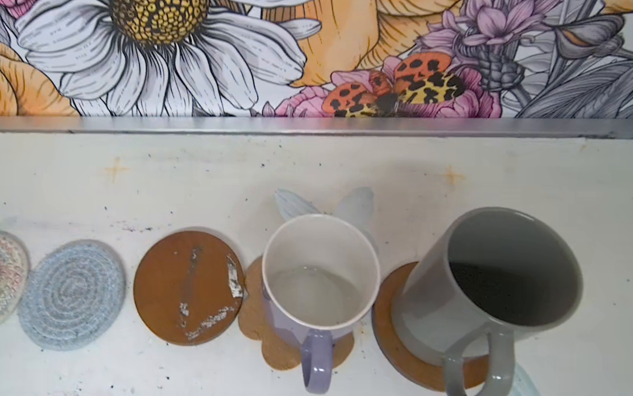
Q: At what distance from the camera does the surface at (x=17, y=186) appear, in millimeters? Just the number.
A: 396
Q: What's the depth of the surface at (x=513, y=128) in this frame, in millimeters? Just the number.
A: 557
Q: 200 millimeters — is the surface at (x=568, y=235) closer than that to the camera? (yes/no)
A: no
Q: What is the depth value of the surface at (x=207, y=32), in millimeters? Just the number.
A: 418
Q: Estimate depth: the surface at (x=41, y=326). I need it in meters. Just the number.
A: 0.318
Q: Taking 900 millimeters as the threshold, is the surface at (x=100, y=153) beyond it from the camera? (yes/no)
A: no
